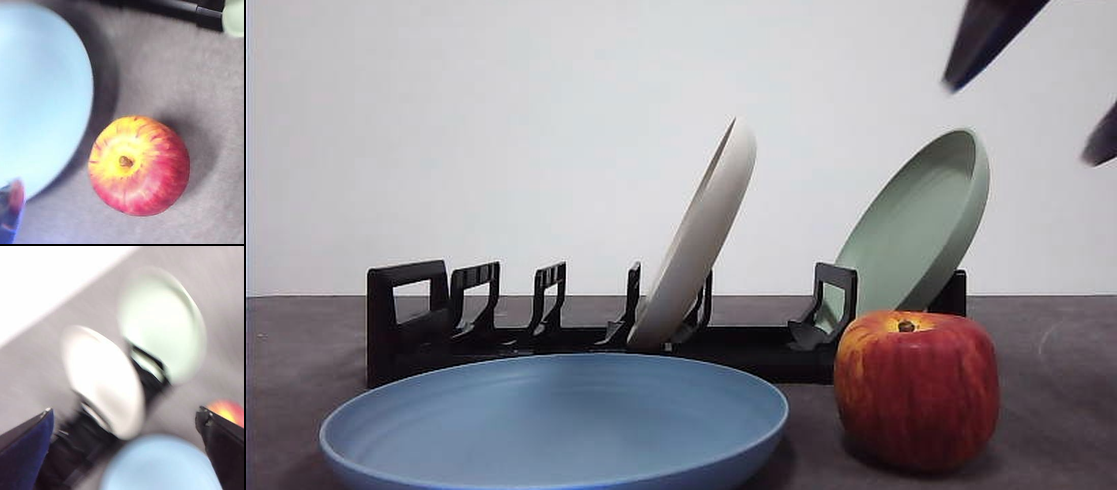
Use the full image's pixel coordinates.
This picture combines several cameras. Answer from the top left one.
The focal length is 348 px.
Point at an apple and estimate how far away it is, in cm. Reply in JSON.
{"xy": [138, 166], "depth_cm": 22.6}
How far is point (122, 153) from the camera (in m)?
0.231
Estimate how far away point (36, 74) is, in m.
0.337
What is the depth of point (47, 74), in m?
0.333
